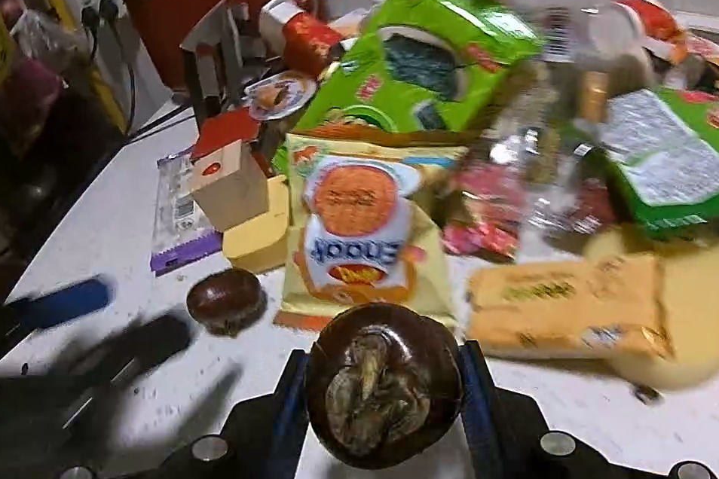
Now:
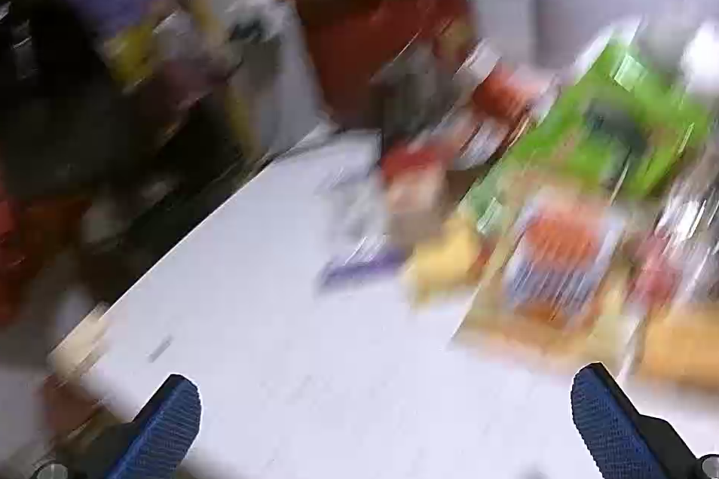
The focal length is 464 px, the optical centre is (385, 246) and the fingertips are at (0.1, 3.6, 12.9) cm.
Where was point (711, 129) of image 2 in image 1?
[540, 46]
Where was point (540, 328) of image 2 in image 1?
[355, 294]
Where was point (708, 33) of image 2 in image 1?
out of view
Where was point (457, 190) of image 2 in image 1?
[269, 149]
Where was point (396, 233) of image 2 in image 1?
[205, 205]
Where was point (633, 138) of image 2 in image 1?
[445, 67]
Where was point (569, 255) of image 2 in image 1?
[368, 208]
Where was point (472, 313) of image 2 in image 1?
[289, 287]
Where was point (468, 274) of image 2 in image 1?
[284, 240]
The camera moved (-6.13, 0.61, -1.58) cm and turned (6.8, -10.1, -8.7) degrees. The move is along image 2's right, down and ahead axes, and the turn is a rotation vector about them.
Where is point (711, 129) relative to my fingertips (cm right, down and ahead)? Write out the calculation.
Same point in image 1: (540, 46)
Lens distortion: too large to triangulate
Depth by eye ≈ 20.9 cm
Right of the camera ≈ 18.4 cm
Down from the camera ≈ -6.7 cm
Offset = (right, down, depth) - fingertips = (18.4, -6.7, 20.9) - (0.1, 3.6, 12.9) = (18.3, -10.3, 8.0) cm
Between the fingers? no
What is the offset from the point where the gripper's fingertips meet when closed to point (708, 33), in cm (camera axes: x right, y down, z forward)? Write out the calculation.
Same point in image 1: out of view, so can't triangulate
Depth by eye ≈ 20.4 cm
Right of the camera ≈ 19.2 cm
Down from the camera ≈ -12.7 cm
Offset = (right, down, depth) - fingertips = (19.2, -12.7, 20.4) - (0.1, 3.6, 12.9) = (19.1, -16.3, 7.5) cm
Between the fingers? no
